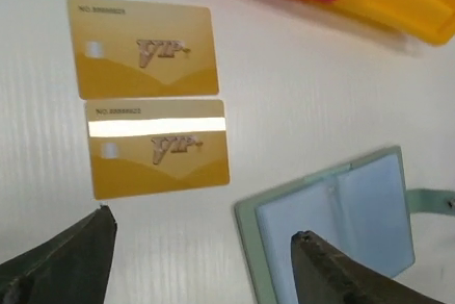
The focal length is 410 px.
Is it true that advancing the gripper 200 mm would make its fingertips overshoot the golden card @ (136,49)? yep
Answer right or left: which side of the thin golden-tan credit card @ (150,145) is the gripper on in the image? right
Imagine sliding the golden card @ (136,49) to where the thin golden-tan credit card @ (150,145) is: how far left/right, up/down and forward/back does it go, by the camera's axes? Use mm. 7 mm to the right / 54 mm down / 4 mm forward
